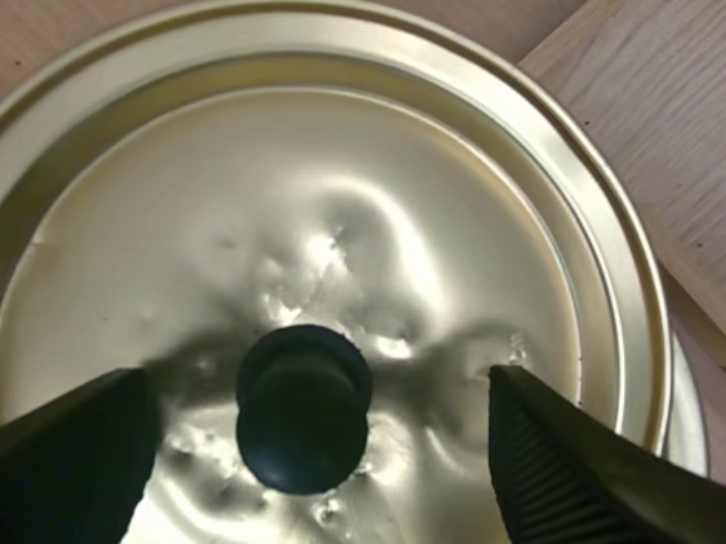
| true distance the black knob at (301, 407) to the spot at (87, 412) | 3.7 centimetres |
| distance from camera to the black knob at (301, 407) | 10.9 centimetres |
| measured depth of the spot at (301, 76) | 13.1 centimetres |
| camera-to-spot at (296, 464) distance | 10.7 centimetres |
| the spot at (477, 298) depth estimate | 14.0 centimetres |
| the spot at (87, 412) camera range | 10.8 centimetres |
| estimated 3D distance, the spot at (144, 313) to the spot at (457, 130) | 8.3 centimetres |
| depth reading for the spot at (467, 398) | 14.0 centimetres |
